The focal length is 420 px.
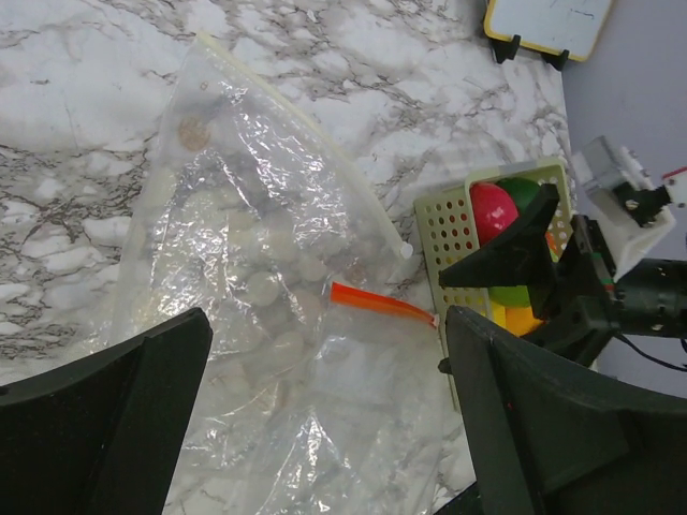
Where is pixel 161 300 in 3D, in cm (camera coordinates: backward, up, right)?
(-32.0, -2.9, -14.2)

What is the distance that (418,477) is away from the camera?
47.4 centimetres

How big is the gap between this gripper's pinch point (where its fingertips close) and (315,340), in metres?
0.26

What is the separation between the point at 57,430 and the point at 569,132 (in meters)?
0.86

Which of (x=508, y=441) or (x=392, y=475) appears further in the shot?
(x=392, y=475)

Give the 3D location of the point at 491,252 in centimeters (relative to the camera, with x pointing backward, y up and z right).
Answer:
(-34.7, 0.9, 11.8)

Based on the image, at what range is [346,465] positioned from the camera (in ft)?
1.36

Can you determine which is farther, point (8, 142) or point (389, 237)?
point (389, 237)

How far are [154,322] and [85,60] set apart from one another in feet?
0.64

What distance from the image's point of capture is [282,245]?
38.4 cm

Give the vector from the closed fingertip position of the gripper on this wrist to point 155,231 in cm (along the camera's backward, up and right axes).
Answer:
(-17.0, 4.3, -13.9)

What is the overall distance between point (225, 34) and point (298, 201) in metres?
0.15

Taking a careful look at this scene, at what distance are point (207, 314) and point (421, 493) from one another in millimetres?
325

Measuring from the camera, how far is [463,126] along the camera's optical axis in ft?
1.80

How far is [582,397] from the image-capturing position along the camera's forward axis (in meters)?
0.07

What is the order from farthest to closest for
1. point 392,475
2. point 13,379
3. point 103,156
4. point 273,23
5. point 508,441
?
point 392,475
point 273,23
point 103,156
point 13,379
point 508,441

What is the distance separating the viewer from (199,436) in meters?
0.33

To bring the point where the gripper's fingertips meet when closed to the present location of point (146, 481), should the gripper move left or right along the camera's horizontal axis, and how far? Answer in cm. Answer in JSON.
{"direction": "left", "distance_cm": 4.1}

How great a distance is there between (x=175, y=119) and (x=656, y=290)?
371 mm

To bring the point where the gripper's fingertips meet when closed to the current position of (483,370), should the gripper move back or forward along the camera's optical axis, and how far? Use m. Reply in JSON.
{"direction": "back", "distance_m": 0.037}

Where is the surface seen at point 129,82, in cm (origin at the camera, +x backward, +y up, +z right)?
(-31.3, 13.6, -16.4)

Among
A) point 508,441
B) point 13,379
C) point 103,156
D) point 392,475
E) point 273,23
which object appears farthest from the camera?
point 392,475

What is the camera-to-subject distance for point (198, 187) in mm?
340

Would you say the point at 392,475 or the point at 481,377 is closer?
the point at 481,377

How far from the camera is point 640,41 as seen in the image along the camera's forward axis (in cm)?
65.8

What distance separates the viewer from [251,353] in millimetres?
361

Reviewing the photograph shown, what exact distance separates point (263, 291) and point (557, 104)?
0.62 metres
